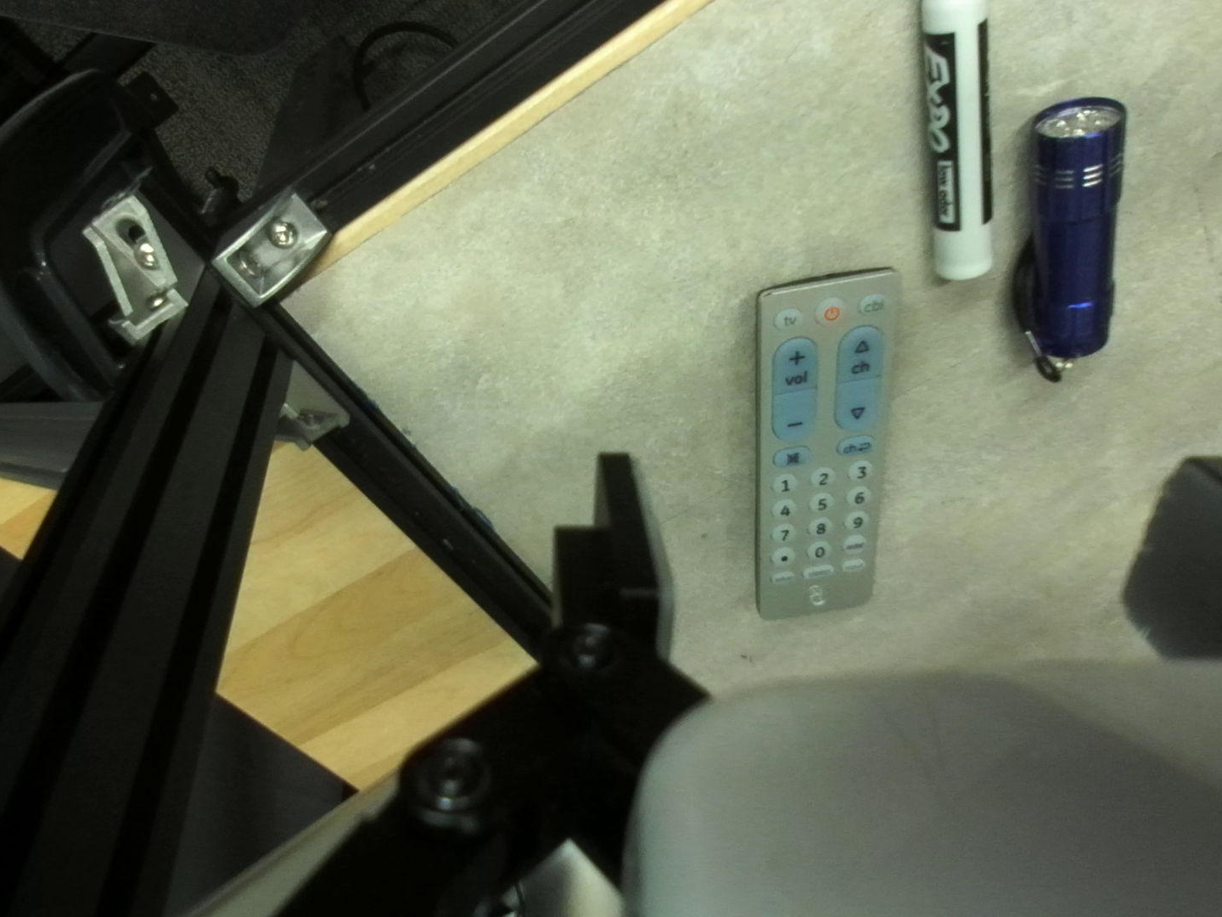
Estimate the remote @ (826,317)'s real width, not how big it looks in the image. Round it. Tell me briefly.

Maybe 5 cm.

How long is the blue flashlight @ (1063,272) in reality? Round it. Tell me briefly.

10 cm or so.

